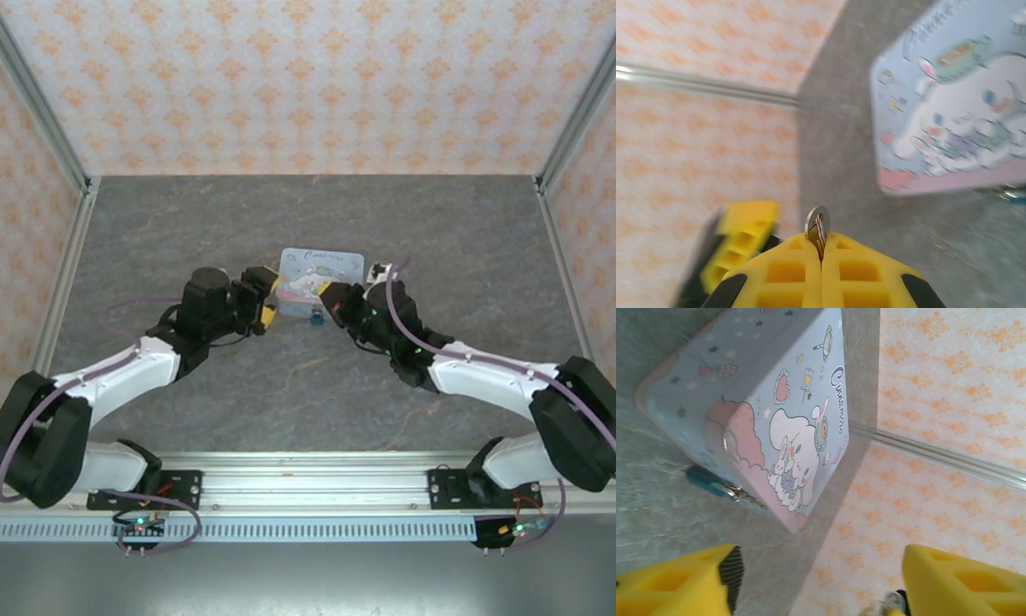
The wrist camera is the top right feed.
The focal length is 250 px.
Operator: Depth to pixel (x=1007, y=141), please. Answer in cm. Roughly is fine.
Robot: Approximately 12 cm
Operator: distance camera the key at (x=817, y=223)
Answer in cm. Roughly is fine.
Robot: Approximately 9 cm
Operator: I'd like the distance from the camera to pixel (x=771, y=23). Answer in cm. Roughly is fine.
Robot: Approximately 56 cm
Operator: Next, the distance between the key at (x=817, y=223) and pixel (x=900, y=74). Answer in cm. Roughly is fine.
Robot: Approximately 16 cm
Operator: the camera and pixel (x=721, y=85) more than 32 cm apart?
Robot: Yes
